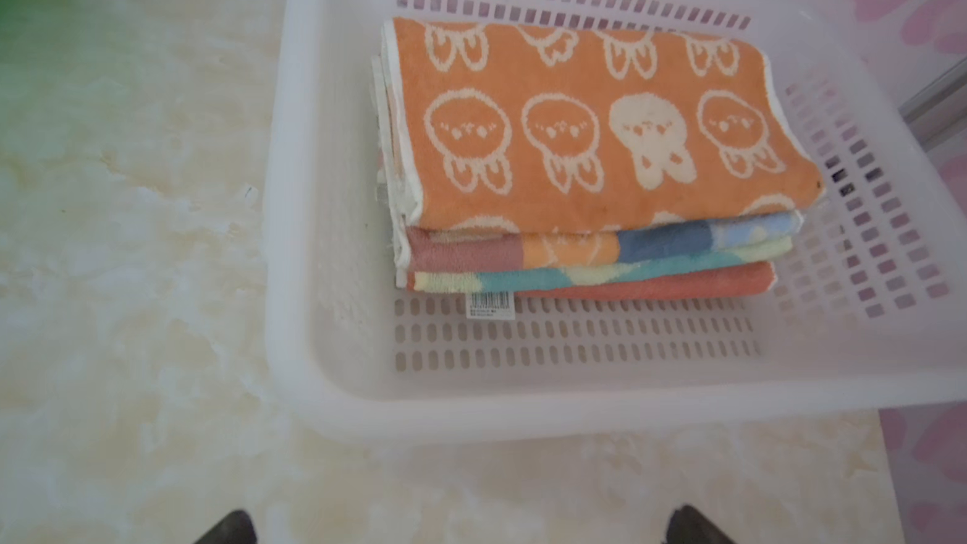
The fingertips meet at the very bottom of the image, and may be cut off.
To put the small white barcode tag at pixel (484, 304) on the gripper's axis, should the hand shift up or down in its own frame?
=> down
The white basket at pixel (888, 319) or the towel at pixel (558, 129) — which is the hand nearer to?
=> towel
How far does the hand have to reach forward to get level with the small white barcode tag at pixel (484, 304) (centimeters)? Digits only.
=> 15.8
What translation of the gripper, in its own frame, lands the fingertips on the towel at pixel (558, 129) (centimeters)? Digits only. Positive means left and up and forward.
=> (-6.4, 5.8, 20.4)
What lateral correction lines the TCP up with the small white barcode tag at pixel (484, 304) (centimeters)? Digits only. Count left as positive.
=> -1.8
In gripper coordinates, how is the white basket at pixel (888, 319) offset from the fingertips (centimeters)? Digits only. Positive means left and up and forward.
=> (-25.1, -3.3, 14.4)
